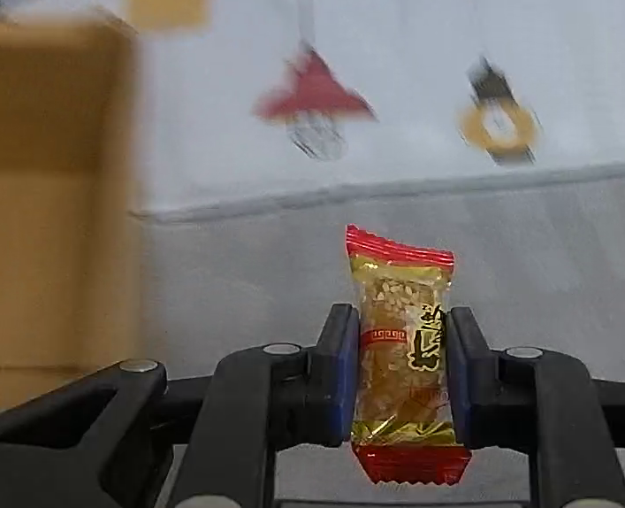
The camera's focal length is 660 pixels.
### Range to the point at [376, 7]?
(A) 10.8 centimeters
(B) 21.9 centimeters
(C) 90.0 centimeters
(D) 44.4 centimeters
(D)

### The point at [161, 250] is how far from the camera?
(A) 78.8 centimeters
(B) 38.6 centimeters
(B)

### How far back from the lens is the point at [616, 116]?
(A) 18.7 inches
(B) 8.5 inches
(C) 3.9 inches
(A)

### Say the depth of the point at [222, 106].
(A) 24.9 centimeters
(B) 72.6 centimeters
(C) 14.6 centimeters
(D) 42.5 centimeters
(D)

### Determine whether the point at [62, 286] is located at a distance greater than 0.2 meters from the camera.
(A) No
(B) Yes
(B)

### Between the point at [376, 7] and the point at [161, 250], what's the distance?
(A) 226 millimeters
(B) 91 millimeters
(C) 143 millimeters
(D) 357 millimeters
(A)

